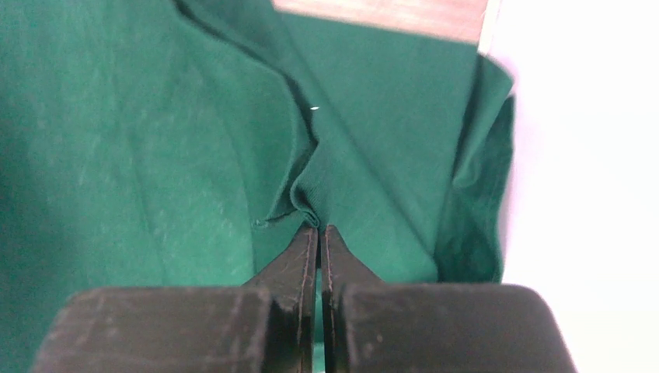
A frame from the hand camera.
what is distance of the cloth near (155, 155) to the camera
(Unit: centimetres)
20.2 cm.

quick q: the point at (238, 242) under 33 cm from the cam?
yes

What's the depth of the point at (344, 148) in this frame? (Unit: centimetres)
22.7 cm from the camera.

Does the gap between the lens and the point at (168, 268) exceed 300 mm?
no

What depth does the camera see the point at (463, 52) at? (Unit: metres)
The point at (463, 52) sits about 0.233 m away.

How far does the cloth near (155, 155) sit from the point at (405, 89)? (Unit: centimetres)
Just about 16.7 cm.

